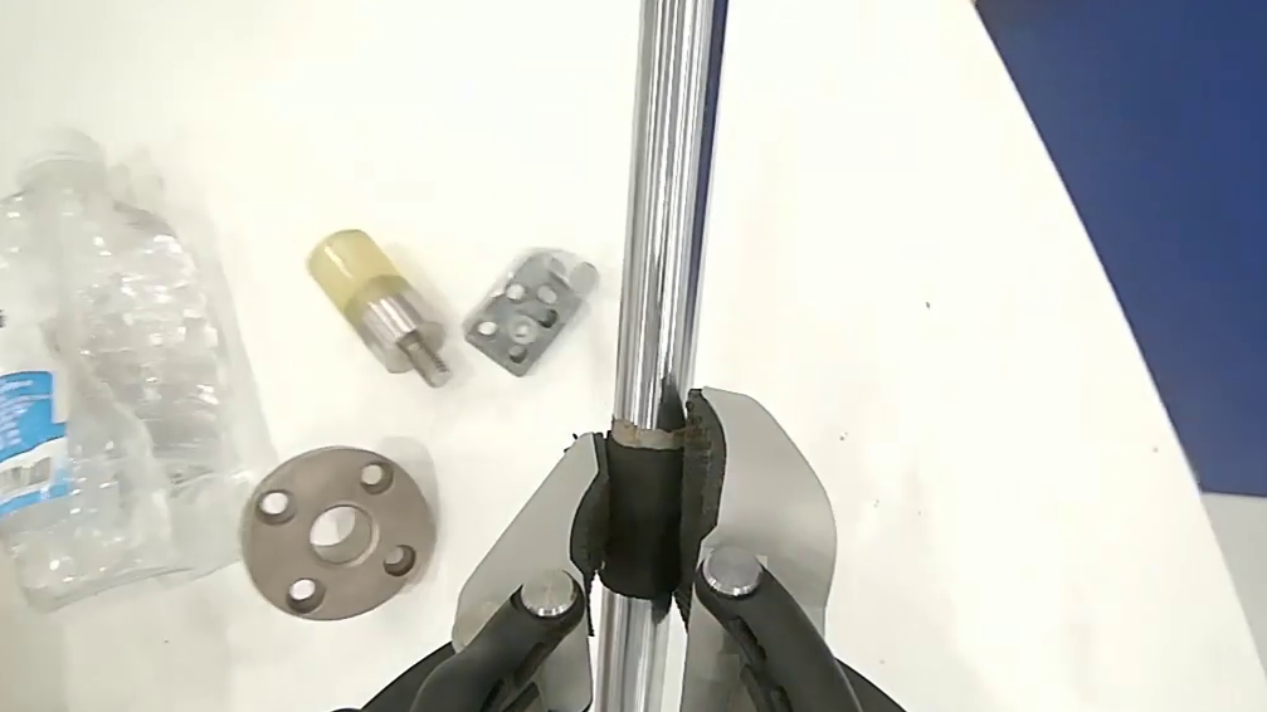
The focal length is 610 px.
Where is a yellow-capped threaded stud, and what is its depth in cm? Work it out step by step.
Position in the image: (375, 300)
Opposite edges: (326, 237), (443, 383)
Size in the image = √((443 − 326)² + (383 − 237)²) = 187 px
Real size ≈ 6.4 cm
Depth = focal length × real size / size in the image = 610 × 6.4 / 187 = 20.9 cm
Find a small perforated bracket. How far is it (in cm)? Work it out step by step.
Position in the image: (530, 315)
Opposite edges: (488, 356), (574, 254)
Size in the image = √((574 − 488)² + (356 − 254)²) = 133 px
Real size ≈ 4.7 cm
Depth = focal length × real size / size in the image = 610 × 4.7 / 133 = 21.6 cm
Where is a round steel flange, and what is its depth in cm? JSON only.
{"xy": [340, 531], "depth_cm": 20.0}
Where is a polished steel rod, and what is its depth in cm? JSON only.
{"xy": [681, 155], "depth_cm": 10.2}
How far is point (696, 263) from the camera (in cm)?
10.9
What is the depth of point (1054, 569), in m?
0.179
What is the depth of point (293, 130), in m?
0.234
